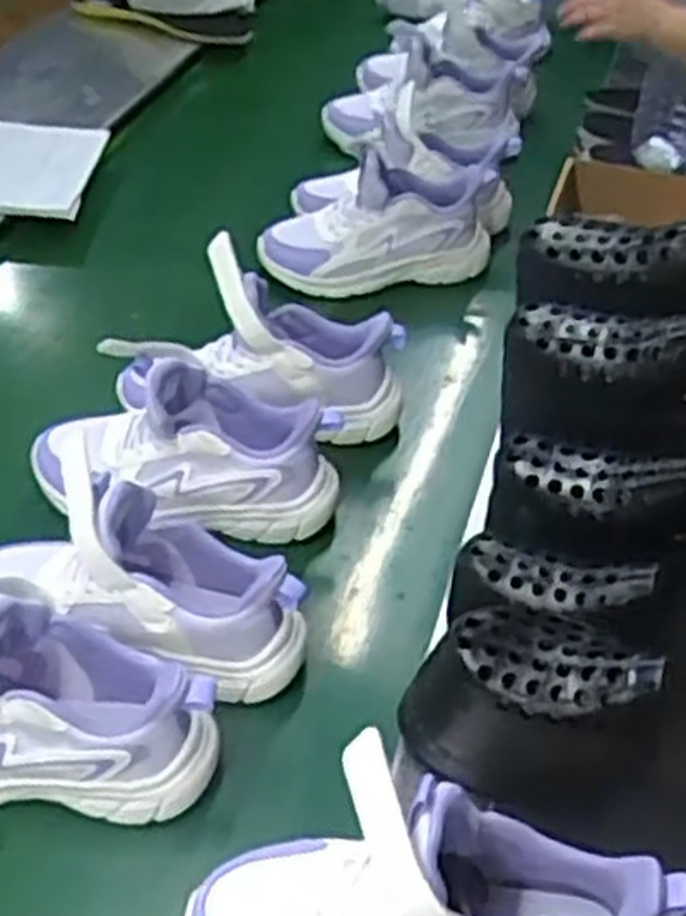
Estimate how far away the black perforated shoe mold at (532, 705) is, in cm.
60.9
